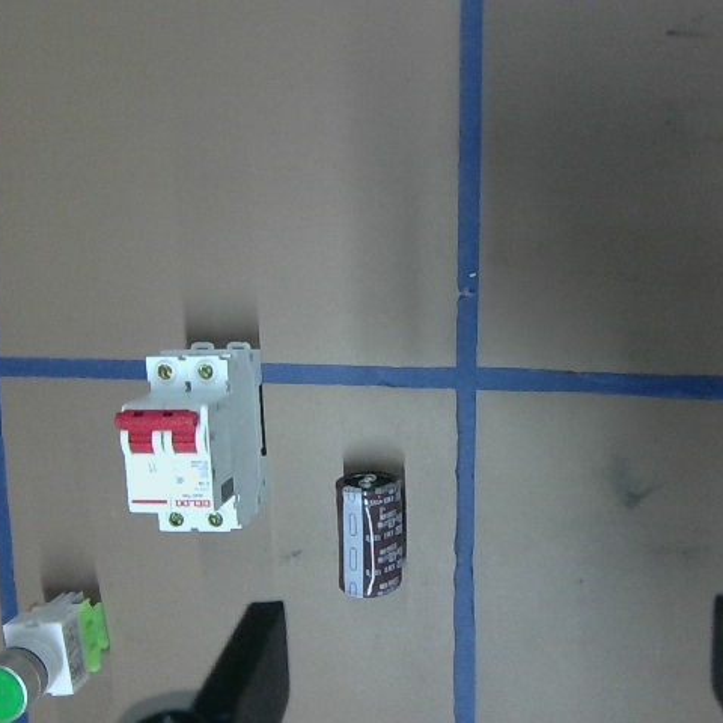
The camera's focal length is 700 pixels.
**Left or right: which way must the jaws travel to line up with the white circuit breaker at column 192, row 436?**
left

